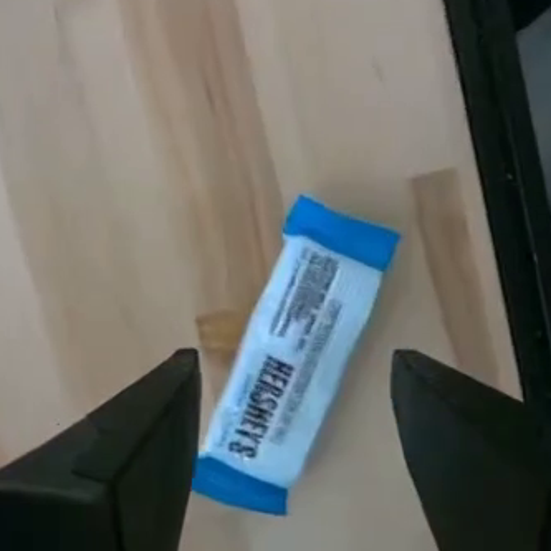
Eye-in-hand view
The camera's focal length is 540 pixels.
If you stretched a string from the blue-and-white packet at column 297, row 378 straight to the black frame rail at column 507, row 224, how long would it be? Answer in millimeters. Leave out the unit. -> 83
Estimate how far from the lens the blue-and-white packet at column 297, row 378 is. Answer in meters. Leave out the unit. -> 0.153
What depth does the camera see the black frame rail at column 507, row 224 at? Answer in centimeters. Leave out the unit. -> 16.8
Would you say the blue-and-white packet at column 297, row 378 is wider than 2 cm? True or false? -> true
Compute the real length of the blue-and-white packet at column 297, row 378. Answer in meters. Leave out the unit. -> 0.090
